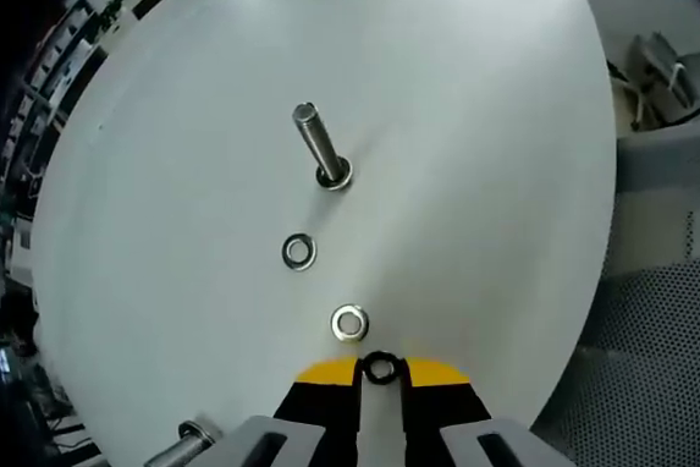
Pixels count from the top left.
Tell me which of the threaded stud at x=318, y=142 and the bench at x=484, y=130 is more distant from the lens. -> The bench.
From this photo, how wide is the bright metal washer at x=351, y=320? (in cm) -> 2.0 centimetres.
please estimate depth for the dark washer at x=379, y=369
(in cm) -> 12.4 centimetres.
